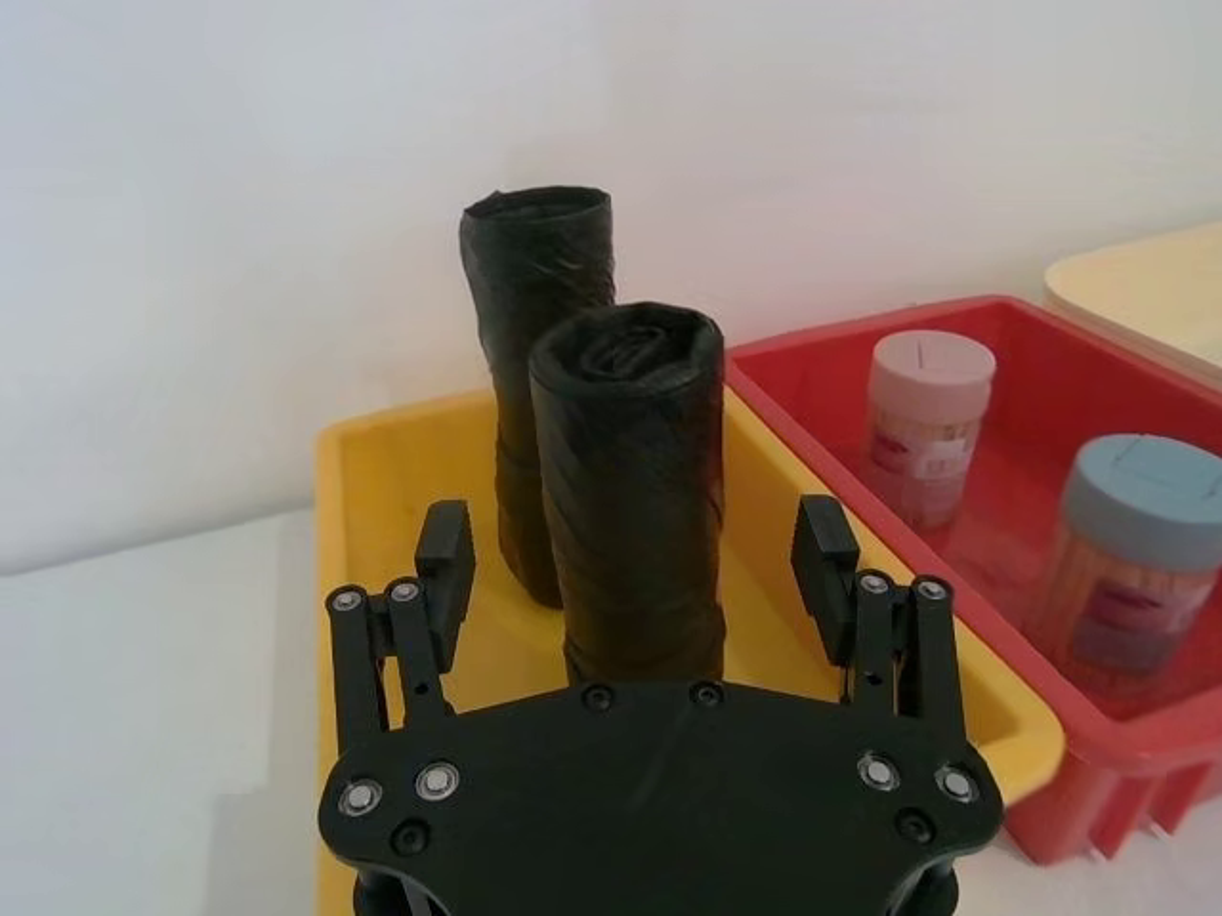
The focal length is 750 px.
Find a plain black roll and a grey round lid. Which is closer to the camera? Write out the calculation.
Plain black roll: at (625, 380), depth ~ 16.0 cm
Grey round lid: at (1142, 495), depth ~ 24.7 cm
Compare the depths: 16.0 < 24.7
Closer: plain black roll
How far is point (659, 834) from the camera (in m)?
0.097
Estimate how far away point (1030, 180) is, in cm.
43.7
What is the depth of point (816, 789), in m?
0.102
